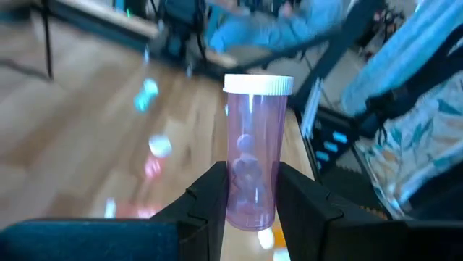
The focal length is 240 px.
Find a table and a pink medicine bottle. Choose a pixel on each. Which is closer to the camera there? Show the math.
Table: at (184, 119), depth ≈ 45.6 cm
Pink medicine bottle: at (253, 156), depth ≈ 9.3 cm
Comparison: 9.3 < 45.6
Closer to the camera: pink medicine bottle
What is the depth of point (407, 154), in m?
2.24
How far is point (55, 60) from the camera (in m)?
0.43
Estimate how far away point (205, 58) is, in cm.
61.2
